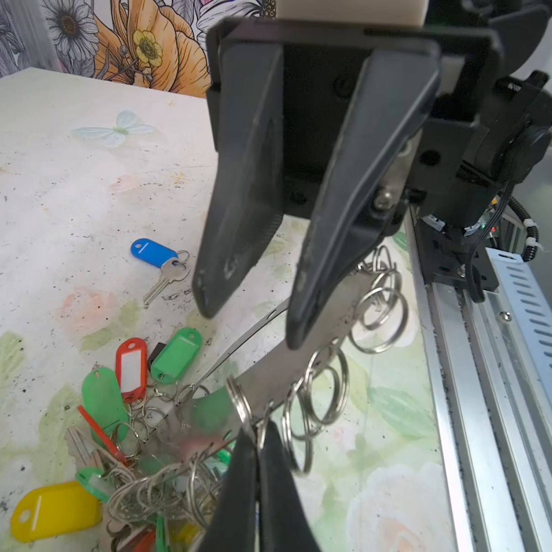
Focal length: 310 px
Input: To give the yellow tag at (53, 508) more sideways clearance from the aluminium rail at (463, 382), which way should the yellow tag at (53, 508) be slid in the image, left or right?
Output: left
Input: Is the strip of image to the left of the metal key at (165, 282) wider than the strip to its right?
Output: no
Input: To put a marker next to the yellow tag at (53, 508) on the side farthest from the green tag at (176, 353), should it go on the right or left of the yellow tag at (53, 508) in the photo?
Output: left
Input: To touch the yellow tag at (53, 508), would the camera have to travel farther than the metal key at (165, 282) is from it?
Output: no
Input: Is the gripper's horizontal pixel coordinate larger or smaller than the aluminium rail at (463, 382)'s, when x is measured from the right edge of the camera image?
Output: larger
